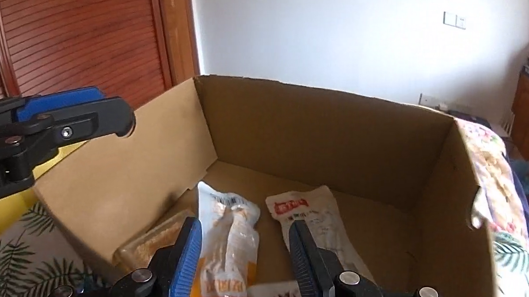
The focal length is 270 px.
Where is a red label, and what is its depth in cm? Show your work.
Location: (280, 207)
Edge pixels: (274, 209), (308, 203)
Span in the image = √((308 − 274)² + (209 − 203)²) = 35 px
Actual span ≈ 3.7 cm
Distance from the camera = focal length × actual span / span in the image = 270 × 3.7 / 35 = 28.5 cm
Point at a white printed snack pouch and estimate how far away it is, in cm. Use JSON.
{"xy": [229, 217], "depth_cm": 25.2}
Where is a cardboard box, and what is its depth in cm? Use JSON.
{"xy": [396, 167], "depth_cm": 25.6}
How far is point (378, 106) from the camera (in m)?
0.236
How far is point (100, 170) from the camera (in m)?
0.222
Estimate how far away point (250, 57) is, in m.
2.029
